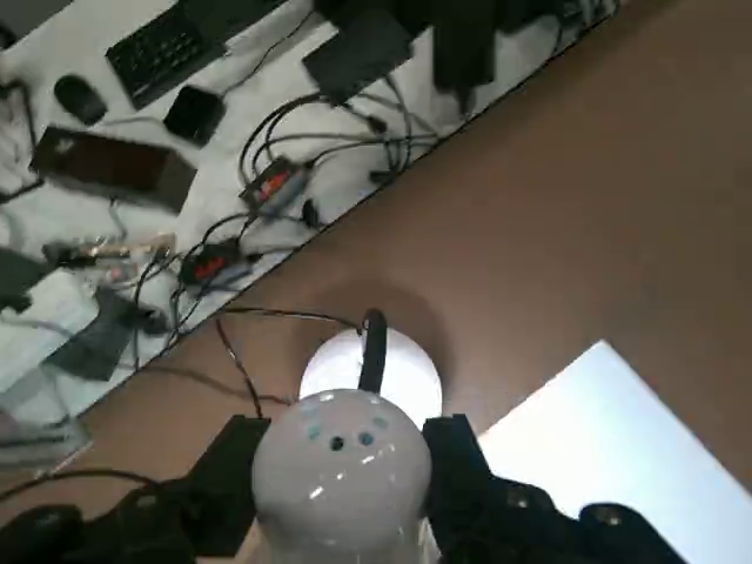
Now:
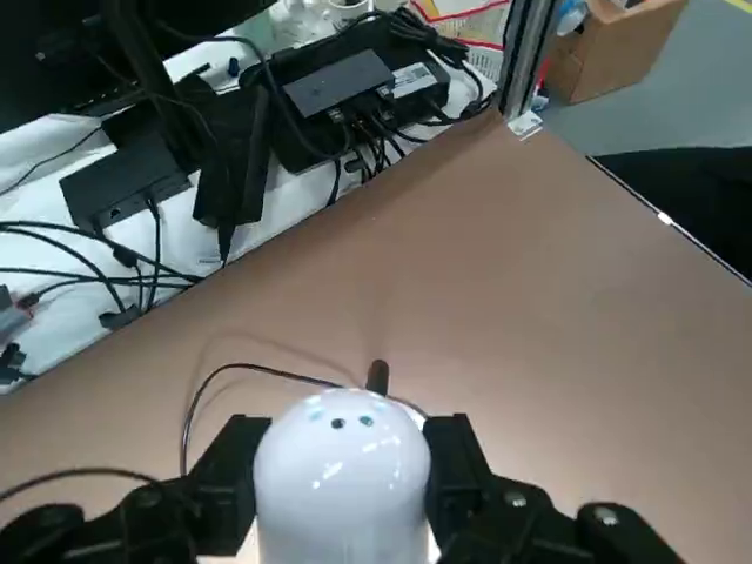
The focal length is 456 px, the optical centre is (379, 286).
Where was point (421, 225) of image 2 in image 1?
[644, 74]
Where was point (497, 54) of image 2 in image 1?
out of view
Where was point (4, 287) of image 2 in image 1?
[285, 155]
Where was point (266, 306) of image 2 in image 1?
[511, 156]
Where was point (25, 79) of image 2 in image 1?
out of view
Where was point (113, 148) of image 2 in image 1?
[331, 26]
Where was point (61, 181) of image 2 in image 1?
[306, 59]
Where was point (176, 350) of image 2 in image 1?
[442, 197]
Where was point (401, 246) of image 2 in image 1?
[627, 96]
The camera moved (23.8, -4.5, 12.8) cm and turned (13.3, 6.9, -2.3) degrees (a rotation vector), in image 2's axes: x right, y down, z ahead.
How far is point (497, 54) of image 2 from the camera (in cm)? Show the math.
Same point in image 1: out of view, so can't triangulate
Depth ~ 157.7 cm
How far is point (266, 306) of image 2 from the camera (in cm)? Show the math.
Same point in image 1: (511, 156)
Lens distortion: small
Corrected for the turn = (511, 156) rotated by (-13.3, -6.9, 2.3) degrees = (452, 271)
Disparity in x = 452 - 266 = 186 px
Pixels from centre = 452 - 379 = 73 px
Depth = (focal length * move right - pixels from centre * move ahead) / disparity = (456 * 23.8 - 73 * 12.8) / 186 = (10852.8 - 934.4) / 186 = 9918.4 / 186 = 53.3 cm
